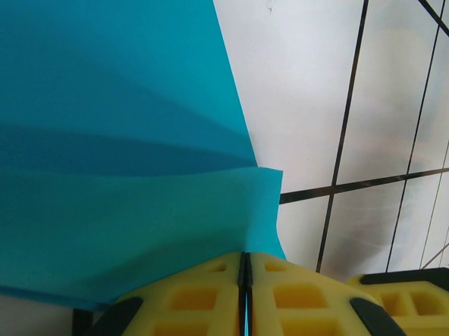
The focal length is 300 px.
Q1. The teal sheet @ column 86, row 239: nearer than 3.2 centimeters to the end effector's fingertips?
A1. No.

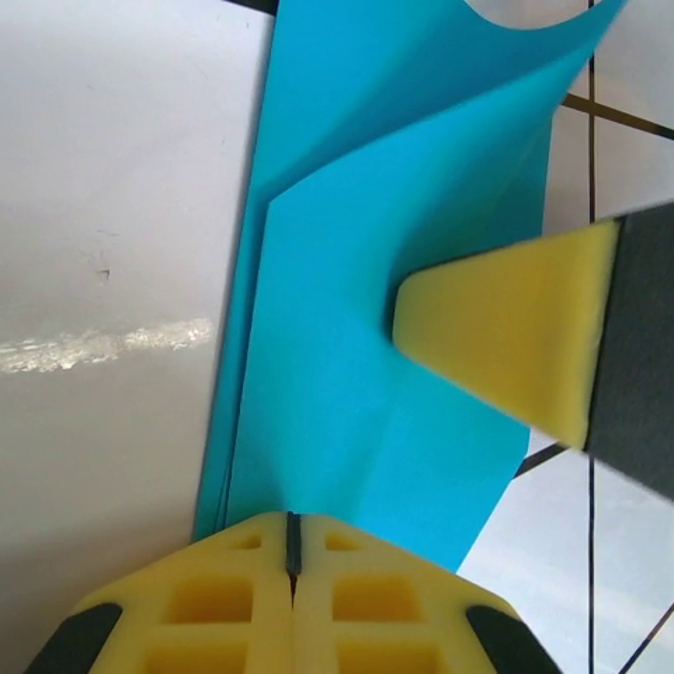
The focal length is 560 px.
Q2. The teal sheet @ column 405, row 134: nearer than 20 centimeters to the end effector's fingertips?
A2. Yes.

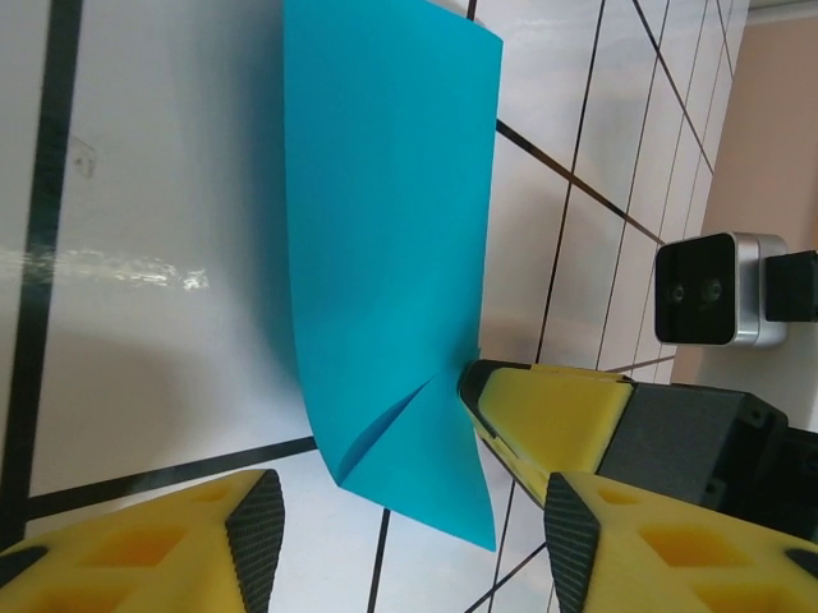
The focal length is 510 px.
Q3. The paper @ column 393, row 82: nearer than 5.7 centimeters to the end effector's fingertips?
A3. No.

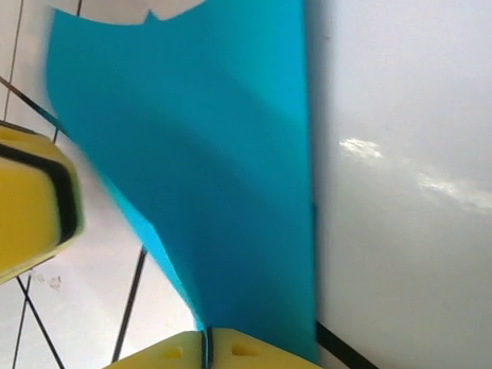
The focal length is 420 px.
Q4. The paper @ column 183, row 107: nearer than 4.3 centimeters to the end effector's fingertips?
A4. No.

